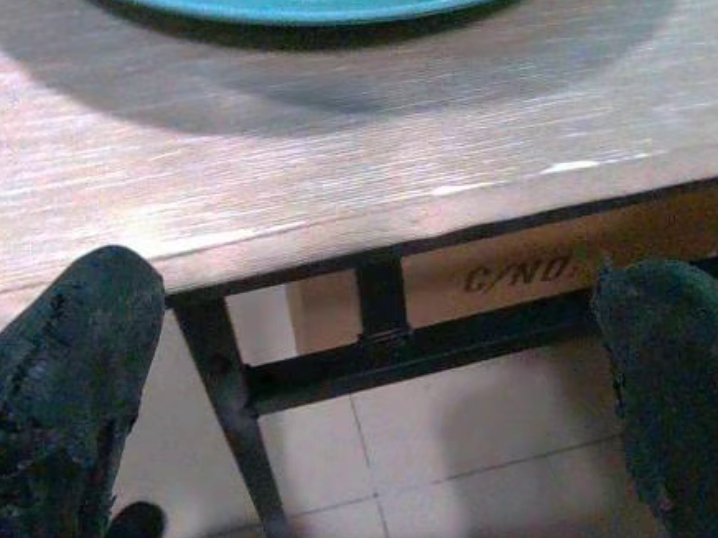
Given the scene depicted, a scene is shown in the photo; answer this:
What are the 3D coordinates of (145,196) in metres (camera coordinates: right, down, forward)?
(-0.057, -0.020, 0.176)

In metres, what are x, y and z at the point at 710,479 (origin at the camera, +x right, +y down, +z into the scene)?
(0.039, 0.023, 0.076)

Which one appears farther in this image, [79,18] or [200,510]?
[200,510]

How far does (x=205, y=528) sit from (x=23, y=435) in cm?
77.4

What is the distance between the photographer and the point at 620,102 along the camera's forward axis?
0.196 meters

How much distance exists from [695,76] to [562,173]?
0.062 meters

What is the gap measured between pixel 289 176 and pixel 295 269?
28 mm

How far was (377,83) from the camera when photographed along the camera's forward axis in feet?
0.651

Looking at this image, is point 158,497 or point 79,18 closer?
point 79,18

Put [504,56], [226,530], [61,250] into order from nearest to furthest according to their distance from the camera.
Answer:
1. [61,250]
2. [504,56]
3. [226,530]

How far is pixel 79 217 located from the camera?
173mm

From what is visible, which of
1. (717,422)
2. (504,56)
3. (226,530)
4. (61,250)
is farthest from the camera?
(226,530)

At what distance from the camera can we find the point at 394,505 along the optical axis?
790 millimetres

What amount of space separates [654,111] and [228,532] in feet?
2.343

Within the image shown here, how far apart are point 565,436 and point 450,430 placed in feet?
0.464

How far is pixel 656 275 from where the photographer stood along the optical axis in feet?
0.289

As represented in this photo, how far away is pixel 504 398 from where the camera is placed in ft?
2.792

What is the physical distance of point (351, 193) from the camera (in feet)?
0.578

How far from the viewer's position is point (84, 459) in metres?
0.074

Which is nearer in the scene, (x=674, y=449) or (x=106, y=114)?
(x=674, y=449)

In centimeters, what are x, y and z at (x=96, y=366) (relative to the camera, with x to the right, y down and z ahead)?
(-3.1, 1.2, 7.9)

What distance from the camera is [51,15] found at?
21.5cm

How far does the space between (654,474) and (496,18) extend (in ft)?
0.547
